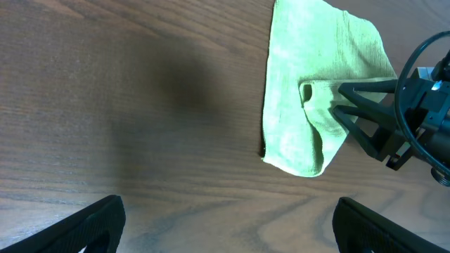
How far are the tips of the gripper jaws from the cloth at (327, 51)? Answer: approximately 34.6 cm
